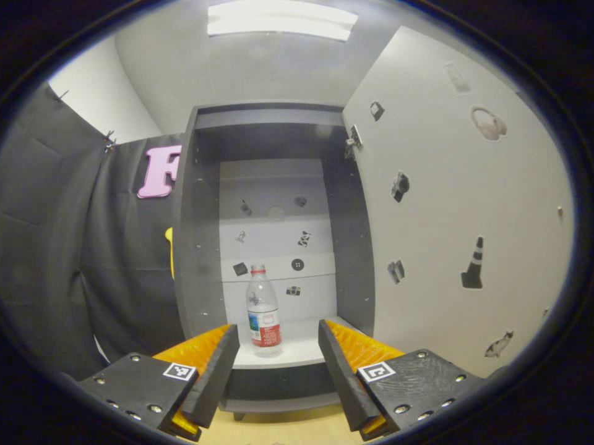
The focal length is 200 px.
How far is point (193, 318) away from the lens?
0.291 meters

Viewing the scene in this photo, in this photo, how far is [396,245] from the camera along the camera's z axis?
0.296m

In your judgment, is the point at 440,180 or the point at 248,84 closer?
the point at 440,180

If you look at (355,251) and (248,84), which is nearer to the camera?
(355,251)

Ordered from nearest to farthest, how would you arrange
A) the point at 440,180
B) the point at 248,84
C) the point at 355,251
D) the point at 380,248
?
the point at 440,180 → the point at 380,248 → the point at 355,251 → the point at 248,84

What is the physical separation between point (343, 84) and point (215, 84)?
1.367 meters

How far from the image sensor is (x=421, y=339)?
0.197 meters

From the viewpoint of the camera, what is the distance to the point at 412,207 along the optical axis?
0.253 metres

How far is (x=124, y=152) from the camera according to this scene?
0.735 metres

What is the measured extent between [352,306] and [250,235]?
0.394 meters

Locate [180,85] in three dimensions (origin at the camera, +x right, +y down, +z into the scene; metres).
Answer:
(-1.155, -1.653, 1.314)

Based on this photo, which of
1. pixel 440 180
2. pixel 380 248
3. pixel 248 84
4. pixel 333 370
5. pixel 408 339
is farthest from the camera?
pixel 248 84

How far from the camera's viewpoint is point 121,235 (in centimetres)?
61.9

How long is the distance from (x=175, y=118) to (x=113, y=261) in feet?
7.506

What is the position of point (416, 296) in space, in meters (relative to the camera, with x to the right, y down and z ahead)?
(0.179, 0.120, 0.234)

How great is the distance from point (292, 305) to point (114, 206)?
93.7 centimetres

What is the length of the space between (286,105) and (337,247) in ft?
1.597

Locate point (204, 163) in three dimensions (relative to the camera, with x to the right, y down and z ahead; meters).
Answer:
(-0.242, -0.180, 0.464)

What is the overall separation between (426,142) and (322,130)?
1.076ft

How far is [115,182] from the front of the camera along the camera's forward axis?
672 mm

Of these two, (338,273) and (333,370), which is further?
(338,273)

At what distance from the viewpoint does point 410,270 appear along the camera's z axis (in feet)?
0.840

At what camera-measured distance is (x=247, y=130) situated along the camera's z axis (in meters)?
0.447
